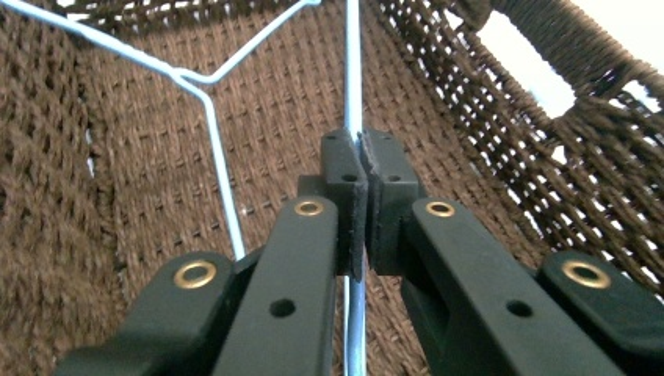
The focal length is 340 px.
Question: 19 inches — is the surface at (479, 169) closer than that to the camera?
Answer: Yes.

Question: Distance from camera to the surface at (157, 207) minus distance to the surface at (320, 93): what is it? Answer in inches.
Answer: -2.3

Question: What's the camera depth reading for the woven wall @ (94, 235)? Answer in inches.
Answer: 6.9

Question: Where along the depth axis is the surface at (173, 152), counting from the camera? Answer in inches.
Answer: 8.7

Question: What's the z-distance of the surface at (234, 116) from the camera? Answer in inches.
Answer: 9.5

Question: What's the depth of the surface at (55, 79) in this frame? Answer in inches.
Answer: 7.2

